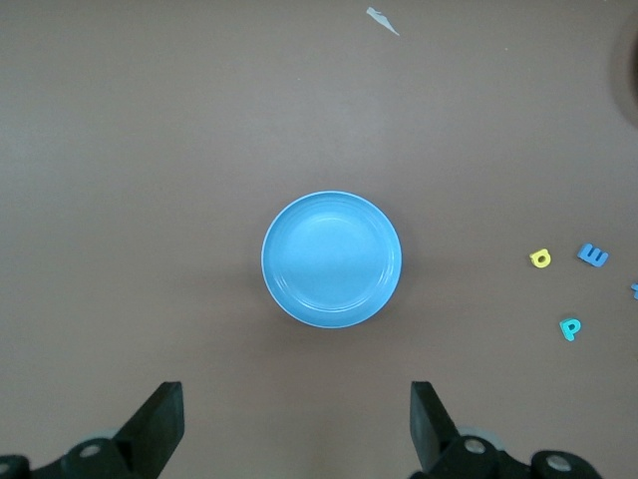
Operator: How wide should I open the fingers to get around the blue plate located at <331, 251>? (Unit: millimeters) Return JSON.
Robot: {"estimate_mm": 197}
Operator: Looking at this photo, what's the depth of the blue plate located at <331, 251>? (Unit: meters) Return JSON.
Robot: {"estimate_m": 0.561}
